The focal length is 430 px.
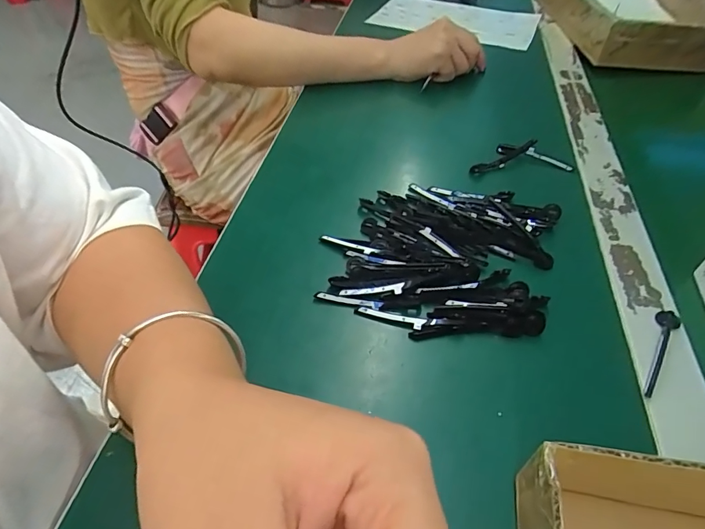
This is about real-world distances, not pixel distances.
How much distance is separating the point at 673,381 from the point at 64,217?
14.46 inches

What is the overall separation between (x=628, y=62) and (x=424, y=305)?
0.492 metres

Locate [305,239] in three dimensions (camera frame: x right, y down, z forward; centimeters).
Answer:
(-3.8, -2.0, 35.7)

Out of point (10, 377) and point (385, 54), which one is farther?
point (385, 54)

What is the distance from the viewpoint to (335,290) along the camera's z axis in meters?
0.306

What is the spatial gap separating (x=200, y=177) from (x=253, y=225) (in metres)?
0.404

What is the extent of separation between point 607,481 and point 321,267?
0.697 feet

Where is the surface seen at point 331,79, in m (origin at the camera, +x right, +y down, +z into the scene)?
(-0.026, -0.223, 0.523)

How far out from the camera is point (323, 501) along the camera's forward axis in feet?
0.364

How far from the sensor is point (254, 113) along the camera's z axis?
2.337ft

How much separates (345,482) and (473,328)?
7.76 inches

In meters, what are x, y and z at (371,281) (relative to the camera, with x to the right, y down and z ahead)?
(0.013, 0.012, 0.309)

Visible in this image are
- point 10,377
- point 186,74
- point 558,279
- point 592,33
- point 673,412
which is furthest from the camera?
point 186,74

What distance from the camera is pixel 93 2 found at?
589 millimetres

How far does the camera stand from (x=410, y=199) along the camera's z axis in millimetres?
373

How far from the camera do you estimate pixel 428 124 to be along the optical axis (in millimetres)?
478

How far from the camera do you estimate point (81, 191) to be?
254 mm

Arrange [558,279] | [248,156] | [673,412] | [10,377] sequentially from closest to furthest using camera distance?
[10,377] → [673,412] → [558,279] → [248,156]

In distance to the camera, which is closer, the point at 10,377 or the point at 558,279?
the point at 10,377

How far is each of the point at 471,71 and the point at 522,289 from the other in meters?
0.348

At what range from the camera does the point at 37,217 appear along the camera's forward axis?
0.720ft

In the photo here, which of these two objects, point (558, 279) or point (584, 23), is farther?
point (584, 23)

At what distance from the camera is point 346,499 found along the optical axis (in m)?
0.110
